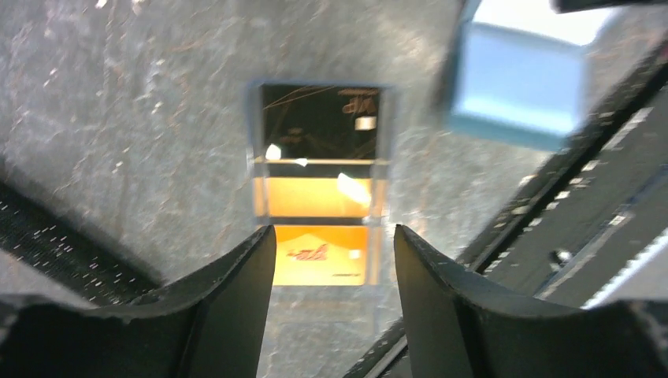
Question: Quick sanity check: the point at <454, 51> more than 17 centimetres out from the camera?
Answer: yes

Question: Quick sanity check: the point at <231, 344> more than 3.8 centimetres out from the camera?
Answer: yes

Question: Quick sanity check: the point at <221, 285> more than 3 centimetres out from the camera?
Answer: yes

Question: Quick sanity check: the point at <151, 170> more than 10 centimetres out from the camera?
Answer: yes

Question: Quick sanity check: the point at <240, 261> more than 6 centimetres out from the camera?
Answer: yes

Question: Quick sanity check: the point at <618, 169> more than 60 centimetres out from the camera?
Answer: no

